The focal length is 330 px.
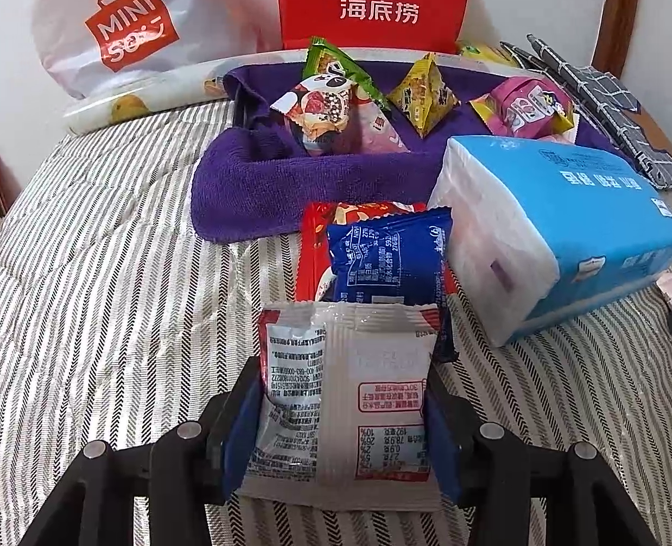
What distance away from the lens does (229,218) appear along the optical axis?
15.6cm

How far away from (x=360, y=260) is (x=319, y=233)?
3.3 cm

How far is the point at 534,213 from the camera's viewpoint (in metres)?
0.102

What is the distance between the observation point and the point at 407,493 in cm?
8.7

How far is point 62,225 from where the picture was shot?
17.9 centimetres

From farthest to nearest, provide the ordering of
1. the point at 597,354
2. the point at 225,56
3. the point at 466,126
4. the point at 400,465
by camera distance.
the point at 225,56 → the point at 466,126 → the point at 597,354 → the point at 400,465

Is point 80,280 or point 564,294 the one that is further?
point 80,280

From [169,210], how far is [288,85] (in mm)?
176

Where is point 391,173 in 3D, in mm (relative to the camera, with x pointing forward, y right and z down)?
(157, 27, -49)

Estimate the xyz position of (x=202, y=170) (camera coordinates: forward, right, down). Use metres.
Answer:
(0.153, -0.067, -0.052)

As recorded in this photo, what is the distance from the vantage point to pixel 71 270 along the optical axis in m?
0.152

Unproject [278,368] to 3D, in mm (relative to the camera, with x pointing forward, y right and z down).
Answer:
(95, -17, 28)

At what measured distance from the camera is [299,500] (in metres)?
0.088

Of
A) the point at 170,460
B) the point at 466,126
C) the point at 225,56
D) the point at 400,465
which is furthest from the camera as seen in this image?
the point at 225,56

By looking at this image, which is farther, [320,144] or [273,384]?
[320,144]

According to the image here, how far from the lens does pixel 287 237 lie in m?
0.170

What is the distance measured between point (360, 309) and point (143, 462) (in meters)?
0.078

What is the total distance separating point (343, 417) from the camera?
8.9 centimetres

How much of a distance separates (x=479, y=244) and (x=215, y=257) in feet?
0.408

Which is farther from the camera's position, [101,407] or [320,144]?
[320,144]

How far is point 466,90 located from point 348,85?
225 mm

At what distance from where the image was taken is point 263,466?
0.297 ft

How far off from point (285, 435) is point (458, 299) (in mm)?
98
